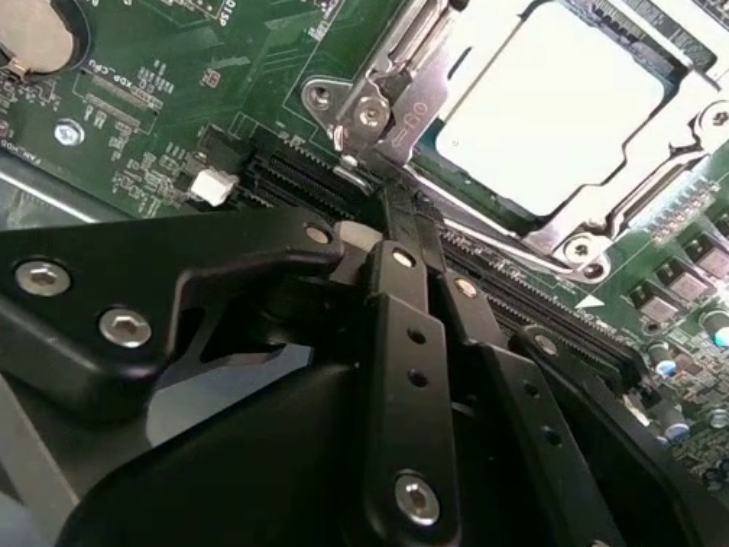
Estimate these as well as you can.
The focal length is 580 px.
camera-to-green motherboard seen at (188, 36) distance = 13.6 cm
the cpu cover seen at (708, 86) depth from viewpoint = 13.0 cm
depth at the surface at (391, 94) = 13.8 cm
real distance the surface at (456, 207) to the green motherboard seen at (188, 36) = 8.1 cm
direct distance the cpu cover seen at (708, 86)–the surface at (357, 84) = 8.1 cm
